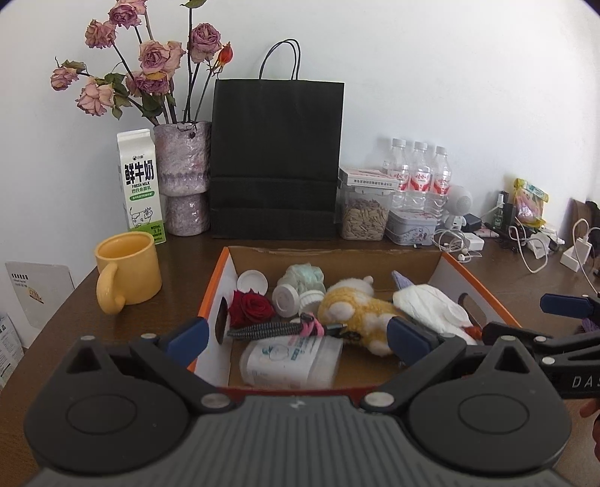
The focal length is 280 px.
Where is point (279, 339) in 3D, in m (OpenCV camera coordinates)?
(-0.017, 0.084, 0.252)

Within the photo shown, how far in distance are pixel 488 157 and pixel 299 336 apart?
0.77m

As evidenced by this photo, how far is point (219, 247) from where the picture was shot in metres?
0.53

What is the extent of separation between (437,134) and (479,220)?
0.27 m

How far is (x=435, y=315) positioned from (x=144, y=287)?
368 mm

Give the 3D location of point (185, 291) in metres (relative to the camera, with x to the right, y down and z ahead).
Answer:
(-0.167, 0.061, 0.390)

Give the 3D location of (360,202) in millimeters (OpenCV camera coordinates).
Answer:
(130, -98, 564)

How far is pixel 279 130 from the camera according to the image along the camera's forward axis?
0.50m

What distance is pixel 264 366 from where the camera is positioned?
0.741 feet

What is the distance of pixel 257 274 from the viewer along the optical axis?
37.3 cm

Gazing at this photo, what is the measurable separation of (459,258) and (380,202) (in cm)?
21.2

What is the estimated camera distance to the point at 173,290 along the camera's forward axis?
0.39m

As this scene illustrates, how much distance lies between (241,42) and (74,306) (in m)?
0.62

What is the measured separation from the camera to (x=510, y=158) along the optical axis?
653mm

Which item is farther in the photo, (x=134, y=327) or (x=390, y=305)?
(x=134, y=327)

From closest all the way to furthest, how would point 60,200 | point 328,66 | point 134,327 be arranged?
point 134,327 < point 328,66 < point 60,200

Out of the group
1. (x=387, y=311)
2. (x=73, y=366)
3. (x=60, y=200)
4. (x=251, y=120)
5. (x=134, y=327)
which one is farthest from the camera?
(x=60, y=200)

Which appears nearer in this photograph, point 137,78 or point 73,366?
point 73,366

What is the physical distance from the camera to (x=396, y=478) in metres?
0.03

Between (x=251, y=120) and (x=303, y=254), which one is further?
(x=251, y=120)

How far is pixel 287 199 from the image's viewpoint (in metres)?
0.55

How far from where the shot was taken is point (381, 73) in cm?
54.9

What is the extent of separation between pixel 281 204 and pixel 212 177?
0.15 metres
